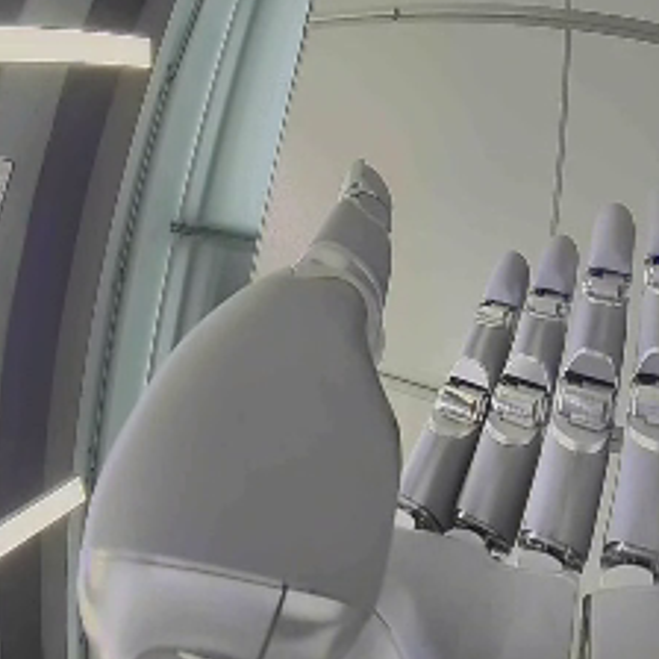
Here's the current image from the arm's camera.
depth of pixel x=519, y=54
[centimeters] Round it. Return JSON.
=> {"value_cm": 97}
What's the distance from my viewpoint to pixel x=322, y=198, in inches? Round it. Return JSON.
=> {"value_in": 50}
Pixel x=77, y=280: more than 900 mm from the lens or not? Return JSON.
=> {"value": true}
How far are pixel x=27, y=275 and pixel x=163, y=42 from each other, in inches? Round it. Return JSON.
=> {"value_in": 48}
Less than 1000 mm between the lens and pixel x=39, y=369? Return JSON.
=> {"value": false}
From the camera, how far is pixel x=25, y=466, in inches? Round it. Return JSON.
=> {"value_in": 73}
